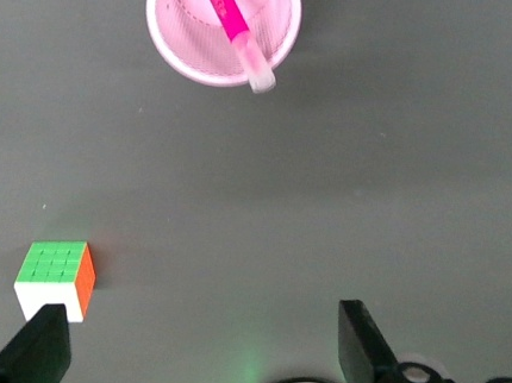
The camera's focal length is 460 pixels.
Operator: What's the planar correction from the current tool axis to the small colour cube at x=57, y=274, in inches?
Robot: left: 6.7 inches, then down: 3.3 inches
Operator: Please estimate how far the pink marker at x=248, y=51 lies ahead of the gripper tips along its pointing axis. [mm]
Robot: 129 millimeters
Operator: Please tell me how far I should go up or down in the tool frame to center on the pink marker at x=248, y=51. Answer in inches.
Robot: up: 4.6 inches
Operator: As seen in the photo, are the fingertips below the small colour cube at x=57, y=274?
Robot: yes
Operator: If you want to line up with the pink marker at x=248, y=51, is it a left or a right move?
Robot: right
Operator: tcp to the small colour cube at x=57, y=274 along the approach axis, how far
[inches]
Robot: 11.7 inches
